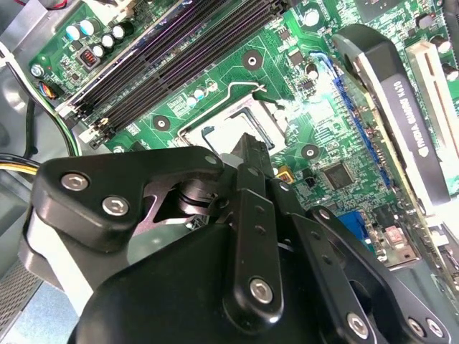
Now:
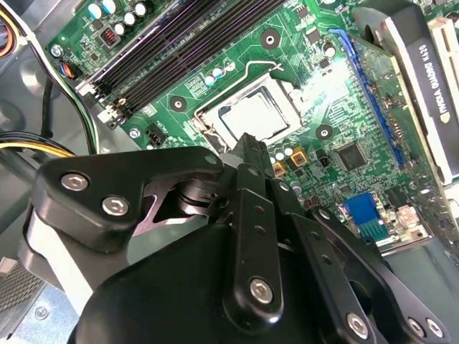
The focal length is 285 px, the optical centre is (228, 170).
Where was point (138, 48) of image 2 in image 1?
[118, 68]
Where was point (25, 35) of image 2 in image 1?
[3, 56]
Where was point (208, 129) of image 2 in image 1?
hidden
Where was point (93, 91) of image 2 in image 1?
[75, 111]
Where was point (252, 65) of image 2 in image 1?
[234, 86]
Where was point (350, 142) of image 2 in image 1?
[336, 161]
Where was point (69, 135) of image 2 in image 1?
[52, 153]
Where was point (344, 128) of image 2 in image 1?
[330, 148]
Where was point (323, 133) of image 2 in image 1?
[308, 153]
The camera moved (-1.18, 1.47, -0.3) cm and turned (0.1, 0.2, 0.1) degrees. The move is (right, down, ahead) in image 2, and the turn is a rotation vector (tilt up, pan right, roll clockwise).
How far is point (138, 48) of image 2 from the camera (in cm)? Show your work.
In image 1: (118, 68)
Lens distortion: small
Without the rotation = (118, 68) rotated by (-0.1, -0.2, -0.1) degrees = (117, 69)
Parallax in x = 117 - 138 = -21 px
Pixels from centre = 117 - 228 = -111 px
Depth = (focal length * move right - pixels from centre * move ahead) / parallax = (285 * (-1.18) - (-111) * (-0.3)) / (-21) = (-336.3 - 33.3) / (-21) = -369.6 / (-21) = 17.6 cm
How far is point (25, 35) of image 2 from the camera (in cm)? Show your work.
In image 1: (3, 56)
Lens distortion: small
Without the rotation = (3, 56) rotated by (-0.1, -0.2, -0.1) degrees = (1, 57)
Parallax in x = 1 - 25 = -24 px
Pixels from centre = 1 - 228 = -227 px
Depth = (focal length * move right - pixels from centre * move ahead) / parallax = (285 * (-1.18) - (-227) * (-0.3)) / (-24) = (-336.3 - 68.1) / (-24) = -404.4 / (-24) = 16.8 cm
